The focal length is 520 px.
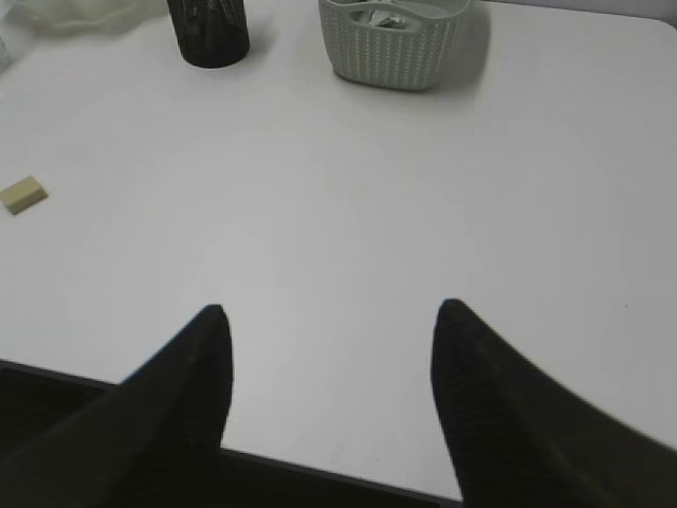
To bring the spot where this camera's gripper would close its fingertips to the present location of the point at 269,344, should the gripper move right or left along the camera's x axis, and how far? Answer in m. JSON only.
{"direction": "left", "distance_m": 0.048}

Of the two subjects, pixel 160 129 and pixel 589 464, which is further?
pixel 160 129

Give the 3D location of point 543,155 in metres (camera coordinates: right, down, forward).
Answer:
(0.183, -0.072, 0.472)

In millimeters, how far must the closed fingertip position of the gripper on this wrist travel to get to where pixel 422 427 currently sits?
225

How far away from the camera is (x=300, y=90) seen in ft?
1.75

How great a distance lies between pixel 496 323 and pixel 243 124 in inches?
11.67

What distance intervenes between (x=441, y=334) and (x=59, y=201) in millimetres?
418

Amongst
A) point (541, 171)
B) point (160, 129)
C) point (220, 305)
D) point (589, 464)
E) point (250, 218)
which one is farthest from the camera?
point (160, 129)

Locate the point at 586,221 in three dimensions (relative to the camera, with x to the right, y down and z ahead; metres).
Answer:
(0.199, -0.011, 0.422)

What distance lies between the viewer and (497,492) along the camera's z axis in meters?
0.08

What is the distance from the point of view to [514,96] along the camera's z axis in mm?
525

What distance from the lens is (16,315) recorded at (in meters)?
0.37

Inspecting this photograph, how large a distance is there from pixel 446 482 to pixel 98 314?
0.26 m

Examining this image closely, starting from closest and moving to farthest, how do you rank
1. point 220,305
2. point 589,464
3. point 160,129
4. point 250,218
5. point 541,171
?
point 589,464 < point 220,305 < point 250,218 < point 541,171 < point 160,129

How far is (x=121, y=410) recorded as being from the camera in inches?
3.05

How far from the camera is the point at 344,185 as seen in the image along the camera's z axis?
1.472 ft

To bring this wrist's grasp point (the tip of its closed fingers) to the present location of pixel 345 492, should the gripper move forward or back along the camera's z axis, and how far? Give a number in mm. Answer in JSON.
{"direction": "forward", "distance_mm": 186}

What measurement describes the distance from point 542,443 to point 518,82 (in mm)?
533

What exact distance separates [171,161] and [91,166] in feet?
0.23

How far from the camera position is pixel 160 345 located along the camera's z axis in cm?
35.4

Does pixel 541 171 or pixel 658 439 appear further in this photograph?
pixel 541 171

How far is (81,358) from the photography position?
0.35 m

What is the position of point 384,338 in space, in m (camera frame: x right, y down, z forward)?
(0.030, 0.071, 0.357)

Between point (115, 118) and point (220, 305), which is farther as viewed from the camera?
point (115, 118)

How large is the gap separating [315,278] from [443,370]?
0.916 ft

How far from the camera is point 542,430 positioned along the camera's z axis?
71 millimetres

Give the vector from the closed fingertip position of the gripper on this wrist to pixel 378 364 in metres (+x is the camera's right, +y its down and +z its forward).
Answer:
(0.026, 0.061, 0.224)
